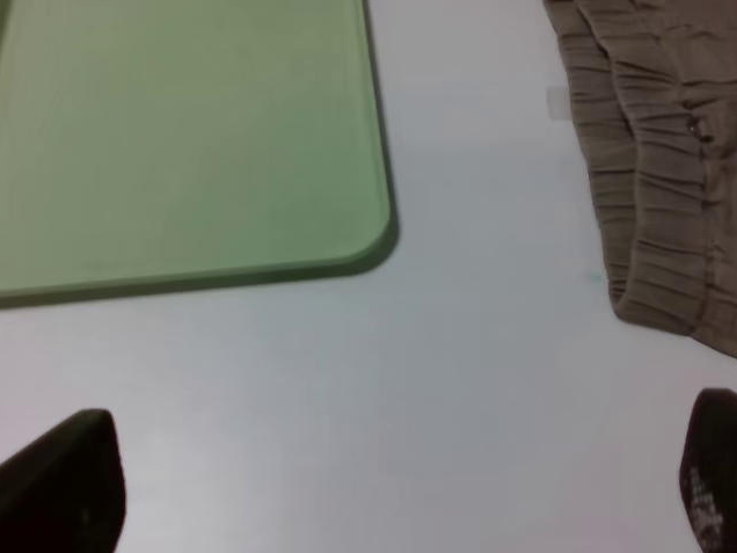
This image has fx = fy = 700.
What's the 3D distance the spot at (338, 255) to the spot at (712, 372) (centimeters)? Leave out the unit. 20.5
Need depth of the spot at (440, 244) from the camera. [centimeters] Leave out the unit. 40.8
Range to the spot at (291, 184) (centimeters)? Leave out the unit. 42.2
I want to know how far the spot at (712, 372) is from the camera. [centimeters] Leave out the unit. 36.8
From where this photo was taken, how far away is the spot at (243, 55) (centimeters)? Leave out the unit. 47.4
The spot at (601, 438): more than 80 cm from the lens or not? no
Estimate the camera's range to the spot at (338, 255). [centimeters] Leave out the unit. 39.4
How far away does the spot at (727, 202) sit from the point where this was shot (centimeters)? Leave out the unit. 41.4
